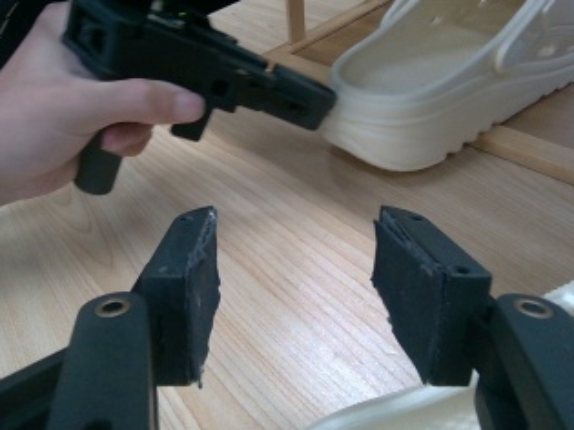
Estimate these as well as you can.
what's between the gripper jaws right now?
nothing, they're open and empty
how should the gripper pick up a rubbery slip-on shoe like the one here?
Pinch one side wall of the opening and lift it slowly so it doesn't twist out of the jaws.
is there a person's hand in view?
yes, at the upper left
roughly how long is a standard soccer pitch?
A standard soccer pitch is about 105 metres long.
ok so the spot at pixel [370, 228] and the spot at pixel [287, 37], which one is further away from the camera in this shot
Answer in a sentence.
Comparing the spot at pixel [370, 228] with the spot at pixel [287, 37], the object at greater depth is the spot at pixel [287, 37].
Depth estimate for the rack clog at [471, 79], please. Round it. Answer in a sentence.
The rack clog at [471, 79] appears at a camera distance of 0.23 m.
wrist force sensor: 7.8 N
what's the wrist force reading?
7.8 N
